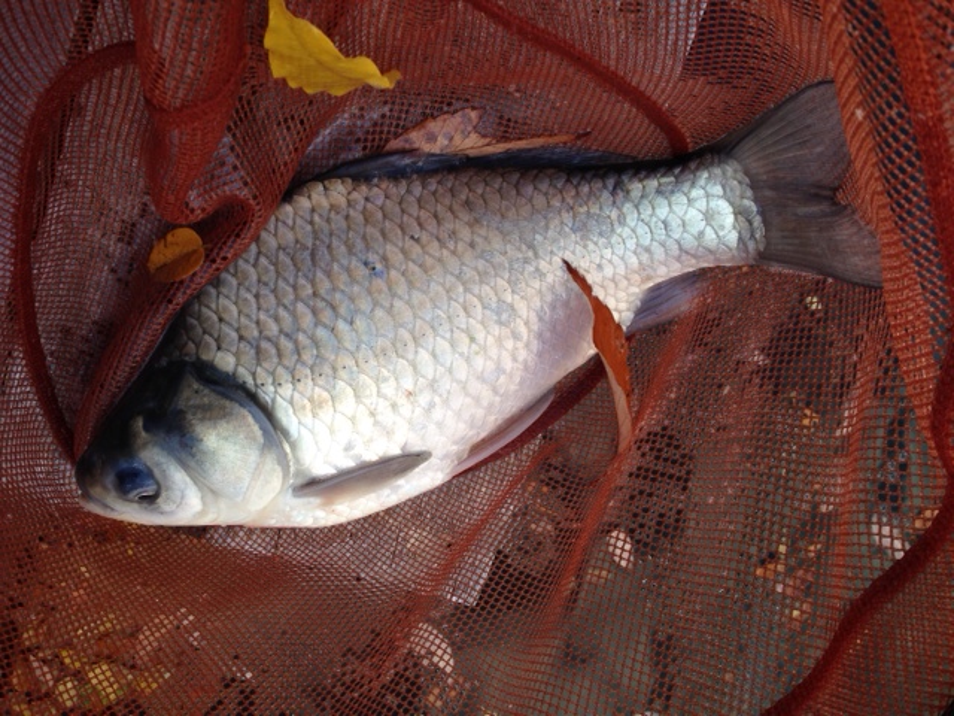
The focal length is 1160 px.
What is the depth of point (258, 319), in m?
0.366
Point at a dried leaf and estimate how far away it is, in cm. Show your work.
Pixel: (462, 137)
Opposite edges: (388, 142), (577, 137)
Apparent span = √((577 − 388)² + (142 − 137)²) = 189 px
Physical span ≈ 6.4 cm
Distance = focal length × physical span ÷ apparent span = 1160 × 6.4 ÷ 189 = 39.3 cm
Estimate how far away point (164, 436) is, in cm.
35.8
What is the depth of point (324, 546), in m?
0.435
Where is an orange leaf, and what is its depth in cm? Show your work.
Pixel: (610, 357)
Opposite edges: (568, 261), (631, 442)
Apparent span = √((631 − 568)² + (442 − 261)²) = 192 px
Physical span ≈ 6.4 cm
Distance = focal length × physical span ÷ apparent span = 1160 × 6.4 ÷ 192 = 38.7 cm
